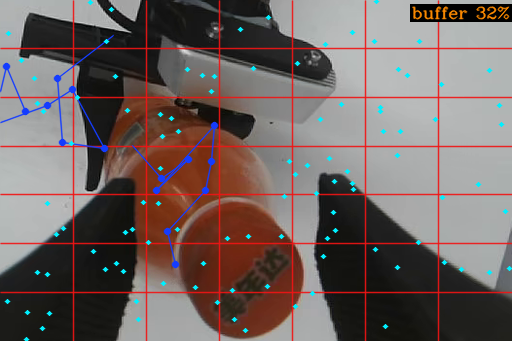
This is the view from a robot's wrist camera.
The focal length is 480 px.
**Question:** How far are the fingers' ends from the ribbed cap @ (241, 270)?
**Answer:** Around 0.015 meters.

